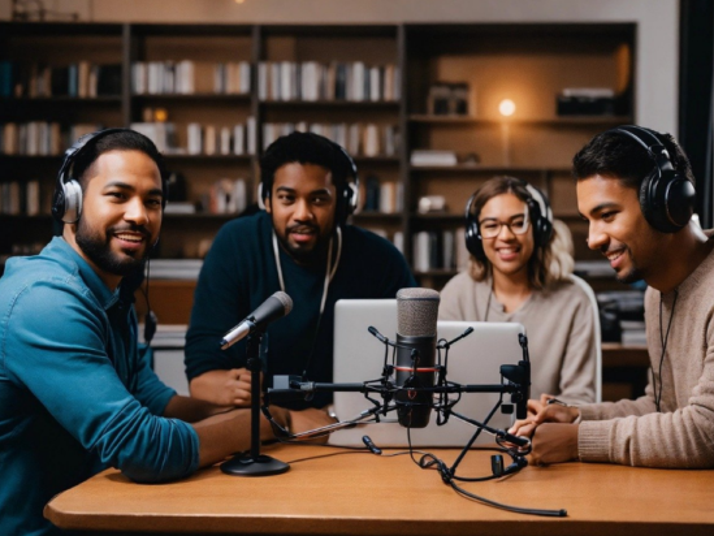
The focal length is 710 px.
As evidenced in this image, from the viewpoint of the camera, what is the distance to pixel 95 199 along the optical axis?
143cm

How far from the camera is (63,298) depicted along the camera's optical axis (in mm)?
1265

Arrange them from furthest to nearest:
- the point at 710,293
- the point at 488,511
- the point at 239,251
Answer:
the point at 239,251 > the point at 710,293 > the point at 488,511

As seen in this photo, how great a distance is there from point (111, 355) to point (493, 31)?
12.9 feet

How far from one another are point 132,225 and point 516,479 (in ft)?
2.90

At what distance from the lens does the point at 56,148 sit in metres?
4.75

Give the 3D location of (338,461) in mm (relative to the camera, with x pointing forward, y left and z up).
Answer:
(1425, 36, -385)

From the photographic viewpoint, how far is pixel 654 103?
4.76 m

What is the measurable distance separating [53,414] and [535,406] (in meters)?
0.91

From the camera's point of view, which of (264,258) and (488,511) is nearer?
(488,511)

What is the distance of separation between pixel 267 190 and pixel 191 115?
308cm

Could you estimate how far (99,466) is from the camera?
1.45 meters

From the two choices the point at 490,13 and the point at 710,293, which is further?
the point at 490,13

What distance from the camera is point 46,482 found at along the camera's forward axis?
132 centimetres

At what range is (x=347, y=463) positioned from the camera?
1.40 meters

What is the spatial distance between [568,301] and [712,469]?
0.83m

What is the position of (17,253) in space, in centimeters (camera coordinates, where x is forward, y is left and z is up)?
(481, 228, 10)

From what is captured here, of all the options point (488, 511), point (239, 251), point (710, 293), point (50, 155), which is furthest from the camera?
point (50, 155)

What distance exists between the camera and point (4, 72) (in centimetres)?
469

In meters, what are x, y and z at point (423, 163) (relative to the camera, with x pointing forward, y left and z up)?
(4.66, -0.43, 0.68)

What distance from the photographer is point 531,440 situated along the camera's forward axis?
55.1 inches

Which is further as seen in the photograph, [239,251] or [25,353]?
[239,251]

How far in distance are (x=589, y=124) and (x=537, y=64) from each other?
0.55 metres
